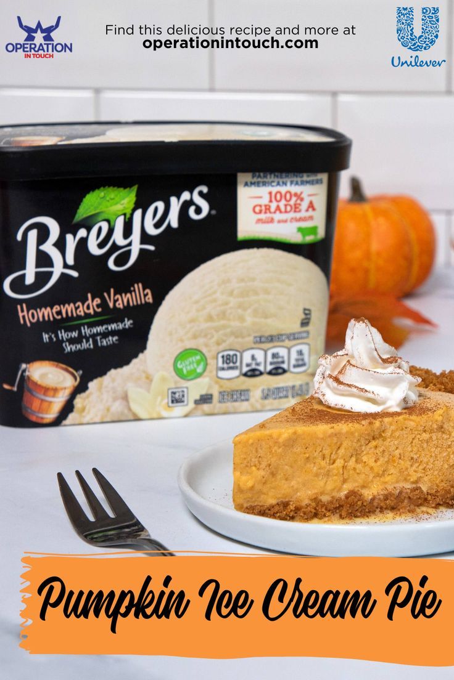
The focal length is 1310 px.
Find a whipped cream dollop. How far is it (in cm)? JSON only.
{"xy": [366, 373], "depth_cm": 55.2}
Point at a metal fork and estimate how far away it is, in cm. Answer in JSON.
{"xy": [104, 522], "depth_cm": 52.7}
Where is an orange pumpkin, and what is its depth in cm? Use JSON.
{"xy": [381, 244], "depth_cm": 81.7}
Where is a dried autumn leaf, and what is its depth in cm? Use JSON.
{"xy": [374, 313], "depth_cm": 77.1}
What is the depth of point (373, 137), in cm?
90.0
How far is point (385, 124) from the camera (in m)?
0.897
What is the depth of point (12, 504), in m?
0.558
